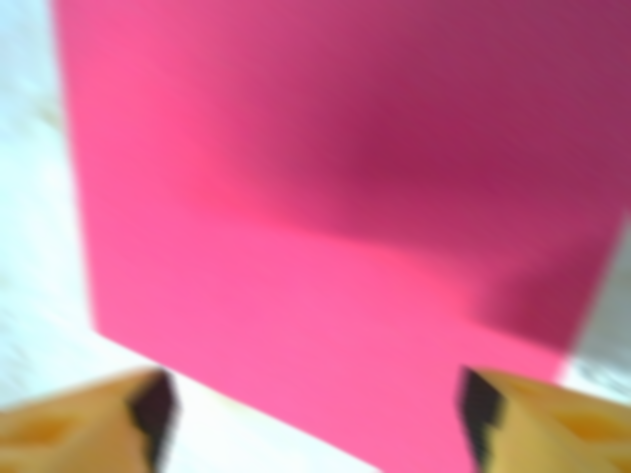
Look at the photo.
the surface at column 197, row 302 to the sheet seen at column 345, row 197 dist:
8 cm
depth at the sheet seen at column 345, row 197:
11 cm
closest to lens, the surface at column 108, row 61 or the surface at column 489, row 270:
the surface at column 489, row 270
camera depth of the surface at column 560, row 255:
9 cm
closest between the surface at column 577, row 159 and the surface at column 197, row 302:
the surface at column 577, row 159
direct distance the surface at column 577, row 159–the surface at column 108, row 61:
15 cm
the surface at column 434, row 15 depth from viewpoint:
9 cm
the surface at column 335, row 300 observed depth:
13 cm
